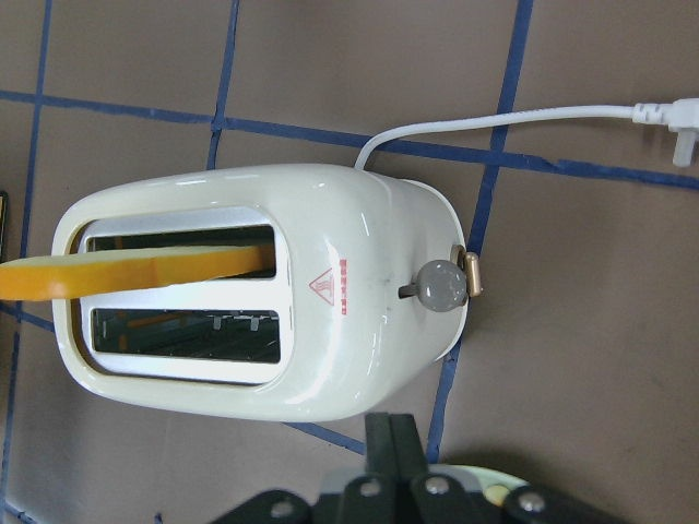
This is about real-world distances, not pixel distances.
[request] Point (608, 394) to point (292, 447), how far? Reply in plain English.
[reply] Straight line: 0.252 m.
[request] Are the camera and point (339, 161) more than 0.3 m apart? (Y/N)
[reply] Y.
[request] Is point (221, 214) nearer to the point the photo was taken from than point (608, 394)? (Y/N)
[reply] Y.
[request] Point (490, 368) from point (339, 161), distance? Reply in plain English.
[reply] It comes to 0.195 m.
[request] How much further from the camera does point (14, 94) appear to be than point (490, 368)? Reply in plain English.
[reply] Point (14, 94) sits 0.196 m further back.
